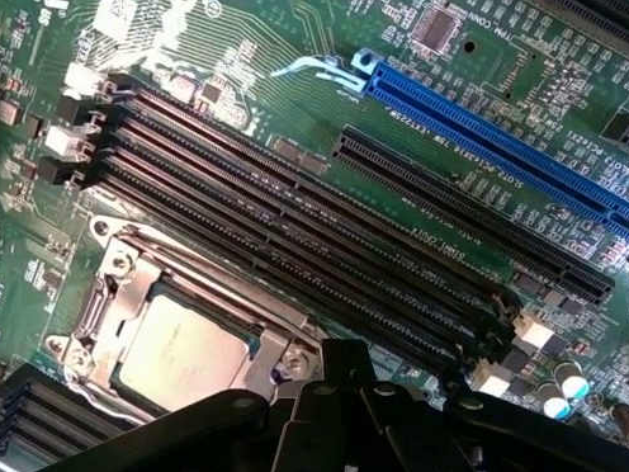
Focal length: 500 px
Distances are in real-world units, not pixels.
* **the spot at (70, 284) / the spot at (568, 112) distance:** 175 mm
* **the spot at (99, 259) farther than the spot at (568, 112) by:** 37 mm
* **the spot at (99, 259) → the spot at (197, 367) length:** 52 mm
